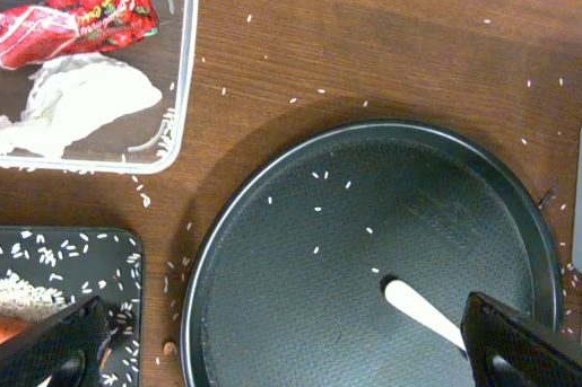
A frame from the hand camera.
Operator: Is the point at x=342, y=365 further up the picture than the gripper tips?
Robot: No.
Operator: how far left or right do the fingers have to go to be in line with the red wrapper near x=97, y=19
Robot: Something like 0.148 meters left.
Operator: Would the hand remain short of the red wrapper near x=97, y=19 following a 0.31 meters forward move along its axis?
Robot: No.
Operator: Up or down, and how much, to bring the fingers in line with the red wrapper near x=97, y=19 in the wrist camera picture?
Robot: Go 0.063 meters up.
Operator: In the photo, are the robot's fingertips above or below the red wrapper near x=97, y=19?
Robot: The robot's fingertips appear below the red wrapper near x=97, y=19 in the photo.
